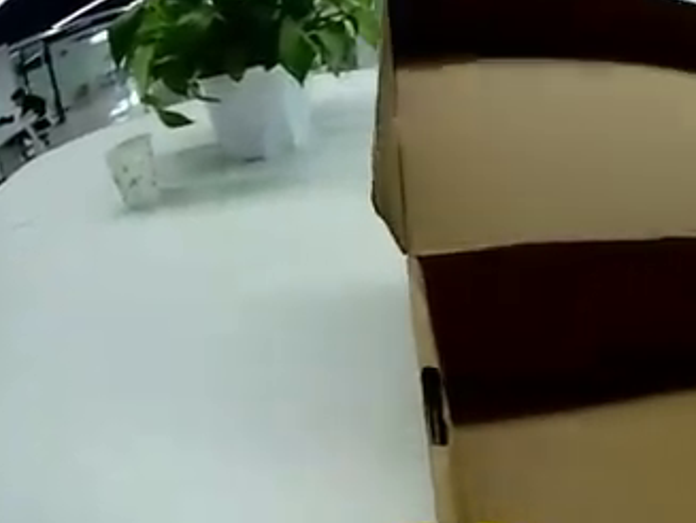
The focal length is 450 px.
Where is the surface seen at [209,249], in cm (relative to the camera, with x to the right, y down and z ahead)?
(-13.1, -1.4, 41.2)

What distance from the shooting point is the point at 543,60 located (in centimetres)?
20.9

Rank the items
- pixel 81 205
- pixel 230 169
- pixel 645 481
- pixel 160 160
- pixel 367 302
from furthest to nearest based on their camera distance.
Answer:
pixel 160 160
pixel 81 205
pixel 230 169
pixel 367 302
pixel 645 481

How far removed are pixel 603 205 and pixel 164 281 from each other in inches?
13.85

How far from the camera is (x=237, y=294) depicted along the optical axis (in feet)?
1.130

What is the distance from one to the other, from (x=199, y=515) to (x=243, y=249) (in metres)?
0.245

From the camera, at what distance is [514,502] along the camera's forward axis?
0.155m

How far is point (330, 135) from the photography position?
628 mm

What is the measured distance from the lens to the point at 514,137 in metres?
0.187

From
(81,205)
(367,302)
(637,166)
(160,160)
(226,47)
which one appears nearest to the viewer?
(637,166)

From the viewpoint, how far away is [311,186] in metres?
0.487

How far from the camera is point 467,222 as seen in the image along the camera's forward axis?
6.76 inches

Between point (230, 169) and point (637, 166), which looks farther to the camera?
point (230, 169)

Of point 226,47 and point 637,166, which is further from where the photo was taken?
point 226,47

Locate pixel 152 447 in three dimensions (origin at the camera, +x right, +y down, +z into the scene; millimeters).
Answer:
(-124, 104, 238)

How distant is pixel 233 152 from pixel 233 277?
285mm

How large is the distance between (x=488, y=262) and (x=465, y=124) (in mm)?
71

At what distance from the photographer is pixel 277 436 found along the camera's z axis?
0.229 m

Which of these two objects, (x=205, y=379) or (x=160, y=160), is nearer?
(x=205, y=379)

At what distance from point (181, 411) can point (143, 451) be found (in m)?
0.036

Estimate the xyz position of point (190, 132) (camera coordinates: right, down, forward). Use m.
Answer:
(-0.317, -0.255, 0.825)

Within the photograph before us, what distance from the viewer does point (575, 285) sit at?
0.164 meters

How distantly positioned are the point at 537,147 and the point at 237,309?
0.776ft
